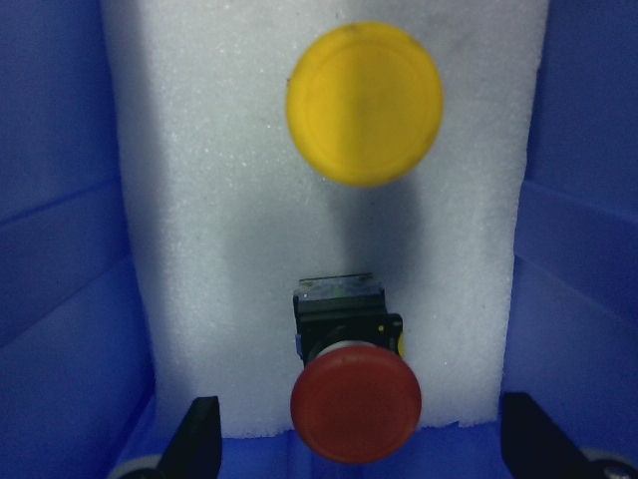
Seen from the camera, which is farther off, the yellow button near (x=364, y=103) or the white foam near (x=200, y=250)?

The white foam

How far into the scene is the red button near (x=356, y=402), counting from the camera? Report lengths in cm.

13.1 cm

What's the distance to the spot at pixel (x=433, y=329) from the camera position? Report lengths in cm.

21.1 cm

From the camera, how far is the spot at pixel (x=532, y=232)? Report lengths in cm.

18.8 cm

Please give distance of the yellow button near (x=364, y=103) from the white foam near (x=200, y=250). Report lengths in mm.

112 mm

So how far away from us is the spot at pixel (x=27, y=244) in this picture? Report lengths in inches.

5.2 in

